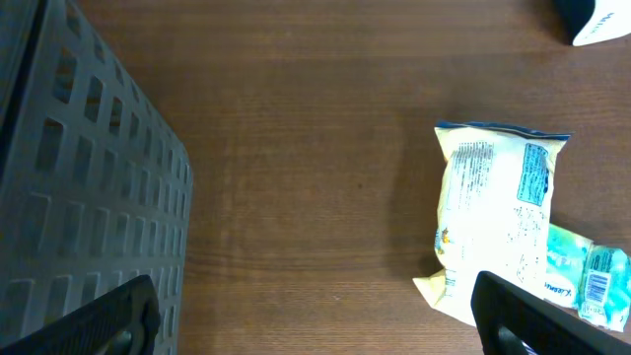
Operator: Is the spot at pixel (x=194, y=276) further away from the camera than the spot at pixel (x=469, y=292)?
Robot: Yes.
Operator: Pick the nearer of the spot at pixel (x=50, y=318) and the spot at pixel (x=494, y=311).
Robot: spot at pixel (x=494, y=311)
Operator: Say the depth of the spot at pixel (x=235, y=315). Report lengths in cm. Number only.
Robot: 35.3
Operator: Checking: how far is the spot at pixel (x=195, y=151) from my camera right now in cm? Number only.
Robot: 40.3
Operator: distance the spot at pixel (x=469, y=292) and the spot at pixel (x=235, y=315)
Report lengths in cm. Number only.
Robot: 24.4
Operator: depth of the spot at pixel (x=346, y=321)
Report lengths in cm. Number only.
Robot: 34.6
